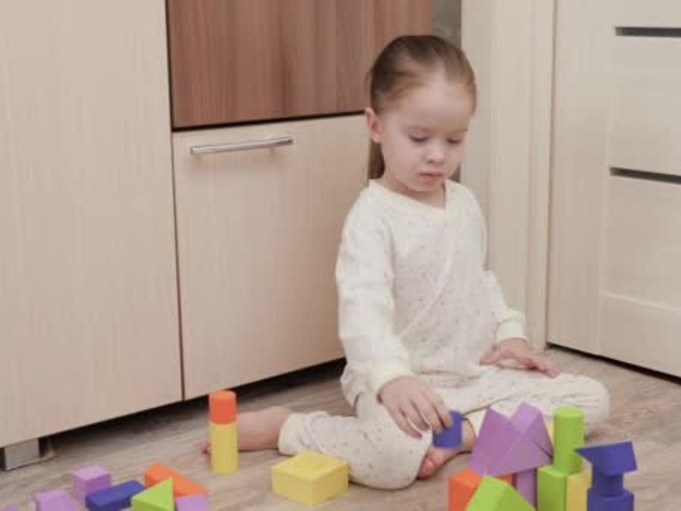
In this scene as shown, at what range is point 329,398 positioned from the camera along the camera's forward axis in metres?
1.70

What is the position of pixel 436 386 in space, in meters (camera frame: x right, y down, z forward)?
(0.13, 0.18, 1.54)

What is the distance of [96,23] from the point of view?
1386 millimetres

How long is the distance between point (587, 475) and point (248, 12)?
2.47ft

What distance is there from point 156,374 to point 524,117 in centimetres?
74

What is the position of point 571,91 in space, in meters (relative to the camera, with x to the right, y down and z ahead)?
(0.37, -0.27, 1.82)

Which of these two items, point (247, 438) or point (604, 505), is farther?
point (247, 438)

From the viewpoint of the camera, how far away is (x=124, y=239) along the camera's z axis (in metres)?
1.46

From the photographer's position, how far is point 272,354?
5.44ft

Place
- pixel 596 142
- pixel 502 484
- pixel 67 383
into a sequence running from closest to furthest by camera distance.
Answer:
pixel 502 484 < pixel 67 383 < pixel 596 142

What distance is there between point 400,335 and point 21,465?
522 mm

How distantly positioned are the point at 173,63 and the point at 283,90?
0.18 meters

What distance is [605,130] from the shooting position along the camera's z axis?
1783mm

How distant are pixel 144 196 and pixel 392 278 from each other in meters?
0.34

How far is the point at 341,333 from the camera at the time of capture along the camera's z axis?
1.40 metres

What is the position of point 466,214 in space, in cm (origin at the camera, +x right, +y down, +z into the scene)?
(17, -6, 155)

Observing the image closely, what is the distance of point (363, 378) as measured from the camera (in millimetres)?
1409

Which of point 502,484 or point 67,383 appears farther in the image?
point 67,383

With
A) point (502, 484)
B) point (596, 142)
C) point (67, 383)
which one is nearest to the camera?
point (502, 484)

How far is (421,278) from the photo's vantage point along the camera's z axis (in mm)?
1500

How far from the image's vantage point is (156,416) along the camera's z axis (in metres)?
1.63

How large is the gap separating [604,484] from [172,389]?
2.09ft

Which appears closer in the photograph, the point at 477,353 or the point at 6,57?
the point at 6,57
